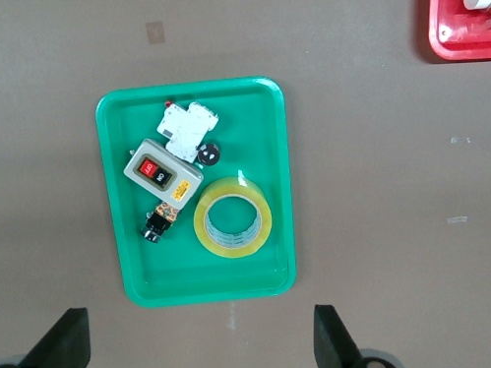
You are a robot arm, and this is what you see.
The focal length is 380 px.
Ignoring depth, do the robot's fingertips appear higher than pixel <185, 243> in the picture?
no

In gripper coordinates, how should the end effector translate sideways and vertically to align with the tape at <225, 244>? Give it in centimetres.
0.7 cm right, 8.1 cm down

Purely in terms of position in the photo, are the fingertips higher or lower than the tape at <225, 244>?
lower

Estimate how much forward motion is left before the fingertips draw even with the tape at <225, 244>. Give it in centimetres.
38.6 cm

